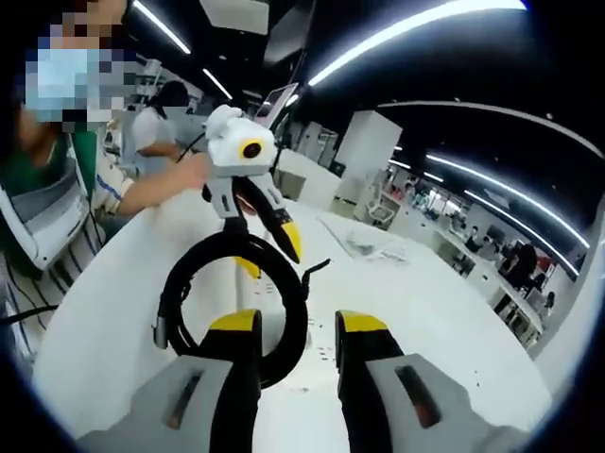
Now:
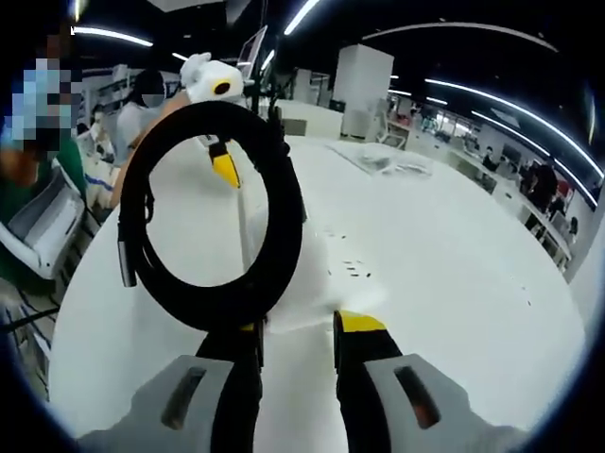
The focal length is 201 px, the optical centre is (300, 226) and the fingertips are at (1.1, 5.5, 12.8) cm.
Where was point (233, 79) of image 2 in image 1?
[264, 142]
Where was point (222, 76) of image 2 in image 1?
[253, 136]
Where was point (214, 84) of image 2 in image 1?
[242, 144]
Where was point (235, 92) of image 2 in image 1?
[265, 160]
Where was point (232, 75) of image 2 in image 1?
[263, 137]
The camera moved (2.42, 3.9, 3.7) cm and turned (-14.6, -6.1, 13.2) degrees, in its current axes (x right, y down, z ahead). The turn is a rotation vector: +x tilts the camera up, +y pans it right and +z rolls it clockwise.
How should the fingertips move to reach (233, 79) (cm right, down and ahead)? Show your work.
Same point in image 1: (264, 142)
Lens distortion: too large to triangulate
Estimated depth: about 19.1 cm
Right of the camera: about -8.5 cm
Down from the camera: about -18.4 cm
From the fingertips = (right, down, depth) - fingertips = (-8.5, -18.4, 19.1) - (1.1, 5.5, 12.8) = (-9.6, -23.9, 6.3) cm
Between the fingers? no
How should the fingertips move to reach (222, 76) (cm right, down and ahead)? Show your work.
Same point in image 1: (253, 136)
Lens distortion: too large to triangulate
Estimated depth: about 18.3 cm
Right of the camera: about -9.7 cm
Down from the camera: about -18.6 cm
From the fingertips = (right, down, depth) - fingertips = (-9.7, -18.6, 18.3) - (1.1, 5.5, 12.8) = (-10.8, -24.1, 5.5) cm
Between the fingers? no
